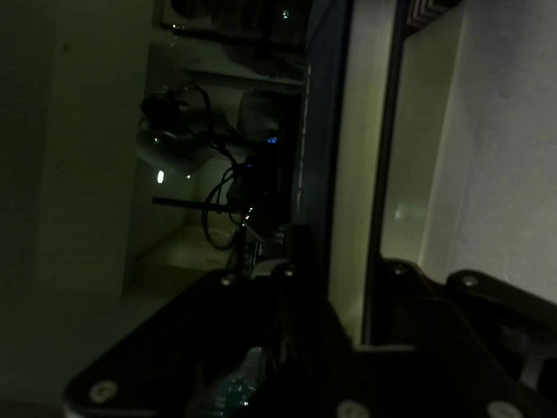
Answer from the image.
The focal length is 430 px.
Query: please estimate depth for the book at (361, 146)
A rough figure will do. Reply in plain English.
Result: The range from the camera to the book at (361, 146) is 0.13m.
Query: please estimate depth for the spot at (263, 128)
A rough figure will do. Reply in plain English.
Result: The range from the camera to the spot at (263, 128) is 1.50m.
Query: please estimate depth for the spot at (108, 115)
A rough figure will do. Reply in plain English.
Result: The range from the camera to the spot at (108, 115) is 4.01m.
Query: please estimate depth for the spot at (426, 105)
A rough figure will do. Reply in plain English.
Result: The range from the camera to the spot at (426, 105) is 0.27m.
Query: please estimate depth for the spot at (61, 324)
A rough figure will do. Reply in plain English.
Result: The range from the camera to the spot at (61, 324) is 3.45m.
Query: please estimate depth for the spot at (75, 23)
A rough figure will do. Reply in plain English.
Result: The range from the camera to the spot at (75, 23) is 3.94m.
